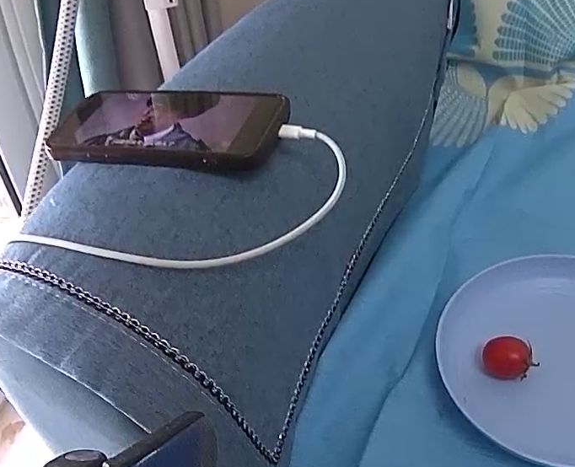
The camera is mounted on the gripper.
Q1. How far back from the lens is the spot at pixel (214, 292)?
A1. 12.6in

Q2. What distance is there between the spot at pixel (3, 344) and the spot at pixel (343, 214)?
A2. 9.5in

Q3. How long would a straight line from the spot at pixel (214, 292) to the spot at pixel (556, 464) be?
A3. 8.7in

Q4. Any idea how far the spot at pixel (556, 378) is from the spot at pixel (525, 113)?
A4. 13.4in

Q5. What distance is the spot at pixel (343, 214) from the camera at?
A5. 17.0in

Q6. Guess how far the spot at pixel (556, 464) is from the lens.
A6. 12.8in

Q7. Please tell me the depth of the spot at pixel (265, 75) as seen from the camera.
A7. 17.9in

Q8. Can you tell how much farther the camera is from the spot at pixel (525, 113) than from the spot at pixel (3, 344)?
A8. 13.5in

